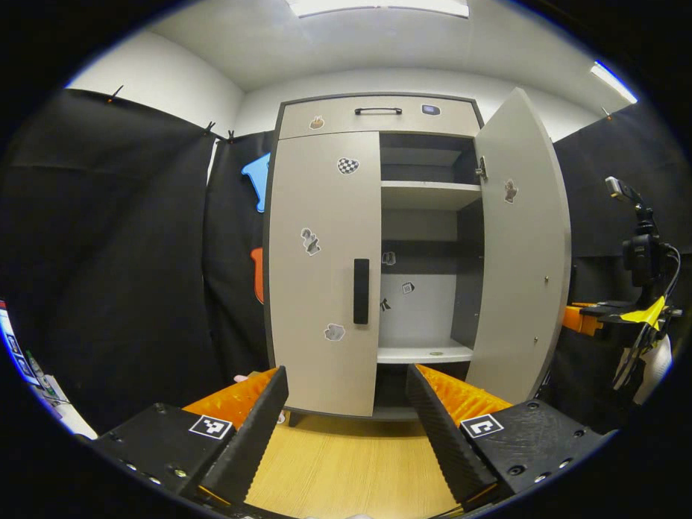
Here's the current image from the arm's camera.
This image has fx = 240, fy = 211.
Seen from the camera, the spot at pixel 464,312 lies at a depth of 58.3 centimeters.
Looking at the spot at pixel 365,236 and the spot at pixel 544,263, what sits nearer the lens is the spot at pixel 544,263.
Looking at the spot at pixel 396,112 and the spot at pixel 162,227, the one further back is the spot at pixel 162,227.
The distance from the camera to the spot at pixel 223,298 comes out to 101.7 centimeters.
